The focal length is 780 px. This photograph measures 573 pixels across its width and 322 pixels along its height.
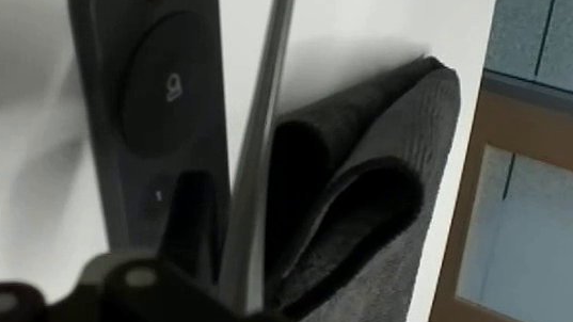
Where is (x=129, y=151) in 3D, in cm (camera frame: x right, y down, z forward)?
(-4.0, -0.2, 19.7)

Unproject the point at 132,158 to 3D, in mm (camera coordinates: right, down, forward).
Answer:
(-39, -1, 200)

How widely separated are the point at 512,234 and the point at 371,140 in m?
2.446

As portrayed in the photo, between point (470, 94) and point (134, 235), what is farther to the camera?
point (470, 94)

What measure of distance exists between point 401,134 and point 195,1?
121 millimetres

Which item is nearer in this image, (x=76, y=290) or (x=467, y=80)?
(x=76, y=290)

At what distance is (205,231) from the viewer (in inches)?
5.31

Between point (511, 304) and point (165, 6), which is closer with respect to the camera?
point (165, 6)

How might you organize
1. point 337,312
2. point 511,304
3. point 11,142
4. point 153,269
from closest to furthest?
point 153,269, point 11,142, point 337,312, point 511,304

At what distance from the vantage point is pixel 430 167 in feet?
1.151

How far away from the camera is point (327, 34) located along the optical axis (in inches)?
11.17

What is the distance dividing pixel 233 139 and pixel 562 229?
2441 mm

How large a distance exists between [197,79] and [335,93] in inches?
4.05

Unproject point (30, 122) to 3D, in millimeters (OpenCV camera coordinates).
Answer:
(-58, -9, 175)

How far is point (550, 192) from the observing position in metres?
2.466

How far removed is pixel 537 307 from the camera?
2718 millimetres

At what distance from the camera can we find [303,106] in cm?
28.5

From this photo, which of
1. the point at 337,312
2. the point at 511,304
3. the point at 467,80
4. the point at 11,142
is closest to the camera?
the point at 11,142

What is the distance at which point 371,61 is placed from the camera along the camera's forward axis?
0.326 metres

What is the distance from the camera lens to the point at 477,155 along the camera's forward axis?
8.278 feet

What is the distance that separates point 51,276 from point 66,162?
0.031 m

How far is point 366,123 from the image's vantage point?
0.297m

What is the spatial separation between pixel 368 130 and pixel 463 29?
156 mm
